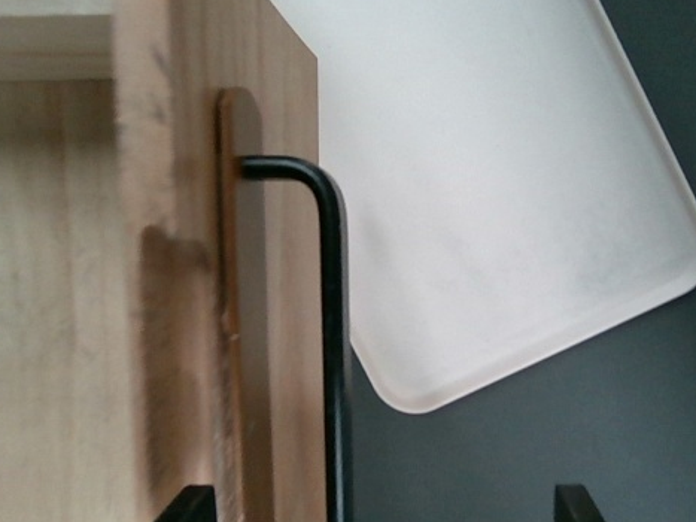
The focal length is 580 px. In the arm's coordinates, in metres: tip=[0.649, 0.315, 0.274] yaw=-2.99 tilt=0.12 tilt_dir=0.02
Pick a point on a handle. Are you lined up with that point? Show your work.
Handle: pixel (334, 373)
Going straight down, the gripper lands at: (450, 324)
Error right in the image ≈ -0.017 m
Error up in the image ≈ 0.028 m, ignoring height (the point only appears below the landing spot because of the viewpoint)
Image right, in the arm's axes = (cos(yaw), sin(yaw)) = (cos(-2.99), sin(-2.99)) = (-0.989, -0.151)
Image up, in the arm's axes = (-sin(yaw), cos(yaw)) = (0.151, -0.989)
Move = error right × image right + error up × image up = -0.017 × (-0.989, -0.151) + 0.028 × (0.151, -0.989) = (0.021, -0.025) m
New position = tip + move = (0.649, 0.315) + (0.021, -0.025) = (0.670, 0.290) m
Distance to move = √(0.021² + (-0.025)²) = 0.033 m
Lined up (within 0.02 m)? 0.033 ≥ 0.02, so no
